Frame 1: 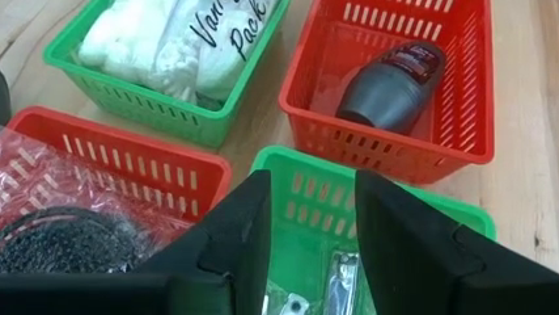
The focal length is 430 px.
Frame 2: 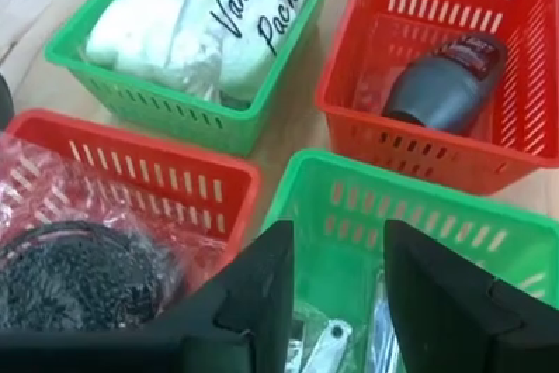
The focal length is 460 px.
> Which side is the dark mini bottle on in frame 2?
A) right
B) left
A) right
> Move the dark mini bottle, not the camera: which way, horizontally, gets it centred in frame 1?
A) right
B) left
B) left
